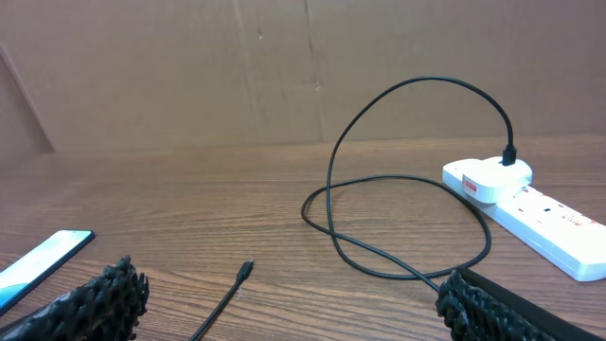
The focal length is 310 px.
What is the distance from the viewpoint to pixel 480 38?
1.621 feet

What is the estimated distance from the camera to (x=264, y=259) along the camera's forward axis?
1.201ft

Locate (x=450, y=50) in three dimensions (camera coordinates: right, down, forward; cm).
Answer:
(25.2, -19.9, 51.3)

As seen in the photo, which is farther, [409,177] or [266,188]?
[266,188]

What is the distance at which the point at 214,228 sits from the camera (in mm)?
436

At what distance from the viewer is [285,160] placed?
0.60 metres

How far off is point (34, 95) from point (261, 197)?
779 mm

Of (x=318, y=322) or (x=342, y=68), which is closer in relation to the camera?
(x=318, y=322)

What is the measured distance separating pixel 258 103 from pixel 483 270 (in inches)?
19.89

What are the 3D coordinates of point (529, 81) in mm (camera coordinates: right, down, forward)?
(379, -143, 502)

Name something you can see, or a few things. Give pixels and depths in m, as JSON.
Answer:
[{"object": "brown cardboard wall", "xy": [283, 65], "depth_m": 0.604}]

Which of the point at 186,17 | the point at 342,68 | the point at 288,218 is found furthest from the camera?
the point at 186,17

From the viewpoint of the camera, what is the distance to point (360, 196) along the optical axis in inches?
17.63

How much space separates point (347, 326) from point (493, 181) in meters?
0.23

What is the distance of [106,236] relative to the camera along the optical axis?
0.46 m

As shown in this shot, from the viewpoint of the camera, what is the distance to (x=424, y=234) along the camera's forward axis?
0.36 m

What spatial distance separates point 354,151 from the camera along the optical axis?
1.927 feet

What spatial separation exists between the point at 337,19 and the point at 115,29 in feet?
1.61
